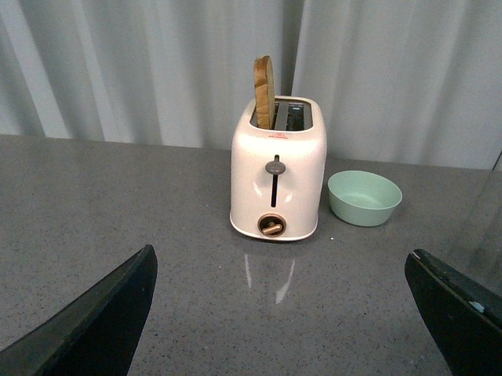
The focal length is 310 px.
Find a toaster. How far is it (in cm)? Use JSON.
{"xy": [278, 162], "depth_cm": 36.9}
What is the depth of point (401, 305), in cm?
37.1
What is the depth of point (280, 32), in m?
0.589
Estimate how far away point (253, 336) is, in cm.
33.5
